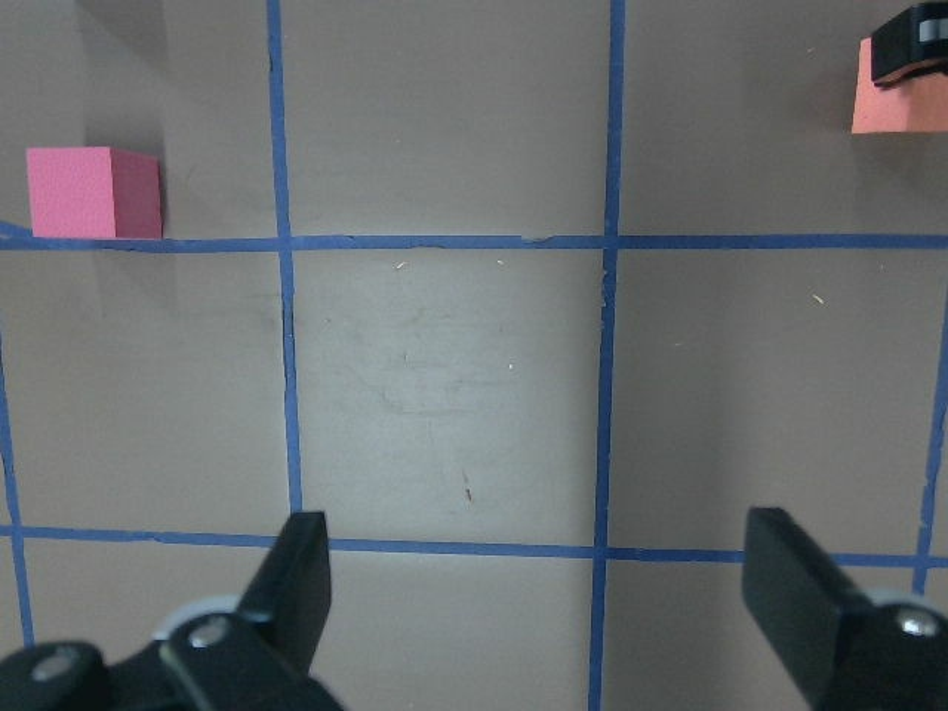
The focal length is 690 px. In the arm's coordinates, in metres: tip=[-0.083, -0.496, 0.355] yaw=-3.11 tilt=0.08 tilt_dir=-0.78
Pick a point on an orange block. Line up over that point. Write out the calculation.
Orange block: pixel (910, 107)
Going straight down, the gripper lands at: (540, 333)
Gap right in the picture ≈ 0.226 m
Gap up in the picture ≈ 0.145 m
Picture right, in the arm's axes = (cos(yaw), sin(yaw)) = (cos(-3.11), sin(-3.11)) = (-1.000, -0.032)
Picture up, in the arm's axes = (-sin(yaw), cos(yaw)) = (0.032, -1.000)
Move = gap right × picture right + gap up × picture up = 0.226 × (-1.000, -0.032) + 0.145 × (0.032, -1.000) = (-0.221, -0.152) m
Target = tip + move = (-0.083, -0.496) + (-0.221, -0.152) = (-0.304, -0.648) m
Length of the move = √((-0.221)² + (-0.152)²) = 0.268 m
Lined up before the move (within 0.02 m)? 0.268 ≥ 0.02, so no
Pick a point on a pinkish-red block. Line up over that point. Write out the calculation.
Pinkish-red block: pixel (91, 193)
Going straight down, the gripper lands at: (540, 333)
Gap right in the picture ≈ -0.299 m
Gap up in the picture ≈ 0.103 m
Picture right, in the arm's axes = (cos(yaw), sin(yaw)) = (cos(-3.11), sin(-3.11)) = (-1.000, -0.032)
Picture up, in the arm's axes = (-sin(yaw), cos(yaw)) = (0.032, -1.000)
Move = gap right × picture right + gap up × picture up = -0.299 × (-1.000, -0.032) + 0.103 × (0.032, -1.000) = (0.302, -0.093) m
Target = tip + move = (-0.083, -0.496) + (0.302, -0.093) = (0.219, -0.589) m
Length of the move = √(0.302² + (-0.093)²) = 0.316 m
Lined up before the move (within 0.02 m)? 0.316 ≥ 0.02, so no
